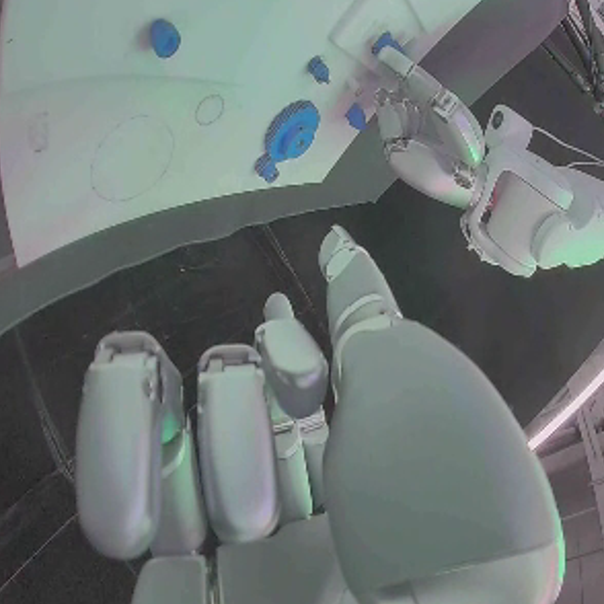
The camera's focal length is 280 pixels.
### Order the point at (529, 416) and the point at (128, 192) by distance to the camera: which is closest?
The point at (128, 192).

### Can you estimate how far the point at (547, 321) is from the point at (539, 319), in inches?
1.9 in.

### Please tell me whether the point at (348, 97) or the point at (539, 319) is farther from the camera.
The point at (539, 319).

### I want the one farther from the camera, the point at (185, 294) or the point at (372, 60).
The point at (185, 294).

